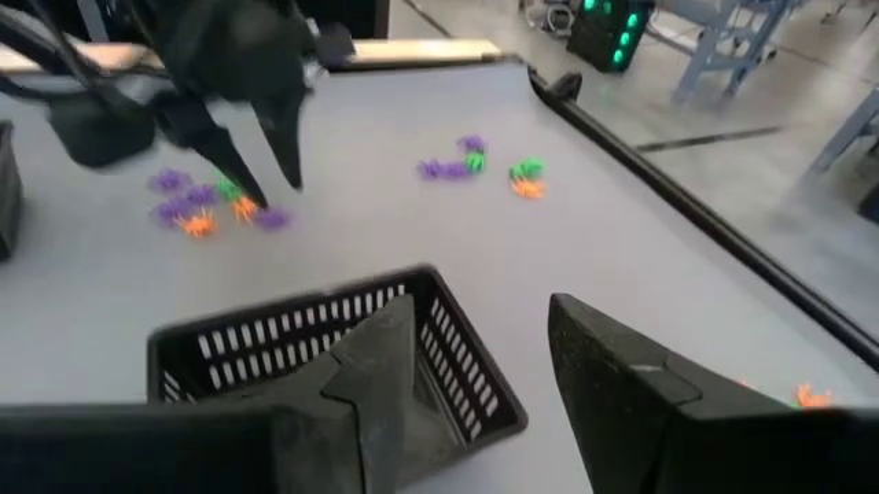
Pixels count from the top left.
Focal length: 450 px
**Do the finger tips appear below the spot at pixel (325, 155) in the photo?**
Yes

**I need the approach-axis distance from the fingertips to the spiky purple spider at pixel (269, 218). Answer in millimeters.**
~233 mm

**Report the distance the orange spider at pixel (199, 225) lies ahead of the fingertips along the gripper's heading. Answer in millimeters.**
~215 mm

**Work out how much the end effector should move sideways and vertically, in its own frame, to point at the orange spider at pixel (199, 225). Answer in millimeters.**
Left: 189 mm; down: 45 mm

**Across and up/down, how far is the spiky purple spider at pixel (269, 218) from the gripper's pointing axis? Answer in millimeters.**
Left: 144 mm; down: 45 mm

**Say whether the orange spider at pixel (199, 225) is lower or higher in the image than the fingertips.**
Higher

